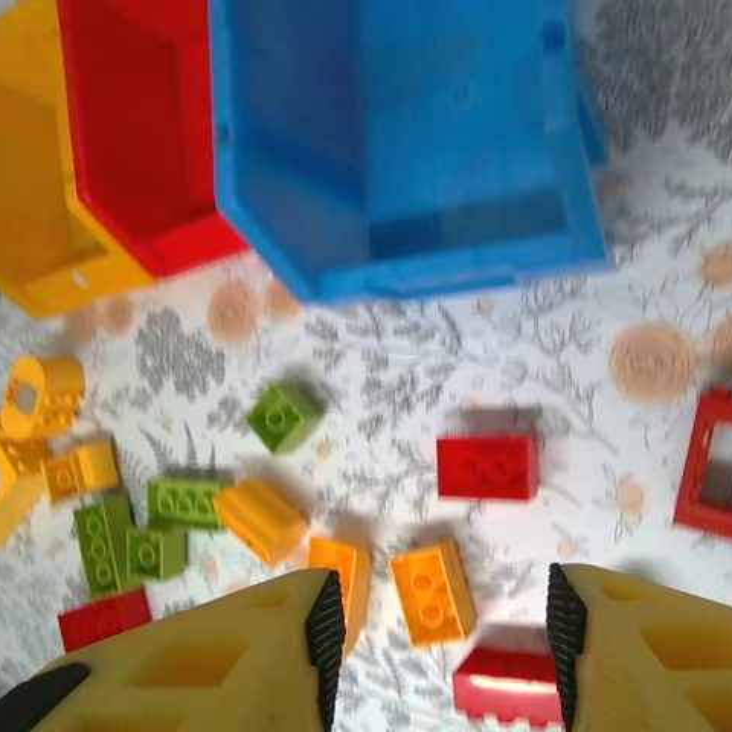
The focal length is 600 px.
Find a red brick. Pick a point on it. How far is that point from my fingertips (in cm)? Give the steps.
Where the fingertips would meet: pixel (445, 592), depth ≈ 9.3 cm
Red brick: pixel (487, 465), depth ≈ 29.6 cm
Forward = object depth − fingertip depth = 29.6 − 9.3 = 20.3 cm
Right of the fingertips ≈ 2.3 cm
Down from the fingertips ≈ 1.4 cm
Straight-line distance = √(forward² + right² + down²) = √(20.3² + 2.3² + 1.4²) = 20.5 cm
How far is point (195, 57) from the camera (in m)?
0.403
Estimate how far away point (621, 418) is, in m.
0.293
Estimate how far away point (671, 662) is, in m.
0.071
